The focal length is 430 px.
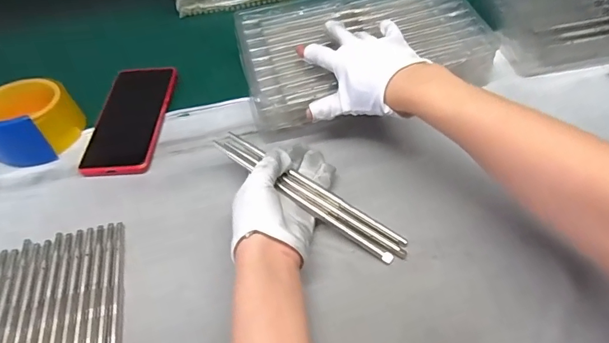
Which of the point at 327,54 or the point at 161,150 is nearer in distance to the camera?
the point at 327,54

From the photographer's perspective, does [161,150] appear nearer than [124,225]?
No

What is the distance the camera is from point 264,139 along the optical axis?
0.495m

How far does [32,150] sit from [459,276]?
0.464 metres

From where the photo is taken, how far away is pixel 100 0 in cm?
99.9

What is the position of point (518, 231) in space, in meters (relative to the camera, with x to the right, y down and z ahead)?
(0.204, 0.057, 0.386)

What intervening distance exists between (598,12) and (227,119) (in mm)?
486

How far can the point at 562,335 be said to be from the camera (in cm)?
32.9

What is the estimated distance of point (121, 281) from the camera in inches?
16.31

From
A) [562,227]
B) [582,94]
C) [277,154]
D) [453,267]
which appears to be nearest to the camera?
[562,227]

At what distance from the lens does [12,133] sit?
0.490 m

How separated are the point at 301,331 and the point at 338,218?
0.375 ft

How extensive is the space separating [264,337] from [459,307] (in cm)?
16.7

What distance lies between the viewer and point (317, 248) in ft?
1.332

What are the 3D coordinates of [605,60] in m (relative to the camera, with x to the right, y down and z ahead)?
(0.372, -0.137, 0.492)

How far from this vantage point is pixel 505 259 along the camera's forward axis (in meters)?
0.375

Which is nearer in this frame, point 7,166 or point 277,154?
point 277,154

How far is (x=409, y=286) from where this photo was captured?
1.220ft

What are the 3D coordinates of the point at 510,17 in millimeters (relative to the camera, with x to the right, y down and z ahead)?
(281, -209, 558)

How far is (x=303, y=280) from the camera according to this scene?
1.266 feet

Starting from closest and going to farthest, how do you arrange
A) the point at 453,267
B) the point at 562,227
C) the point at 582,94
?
the point at 562,227 → the point at 453,267 → the point at 582,94

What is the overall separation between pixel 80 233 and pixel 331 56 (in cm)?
30.7

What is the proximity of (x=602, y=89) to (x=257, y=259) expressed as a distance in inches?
17.25
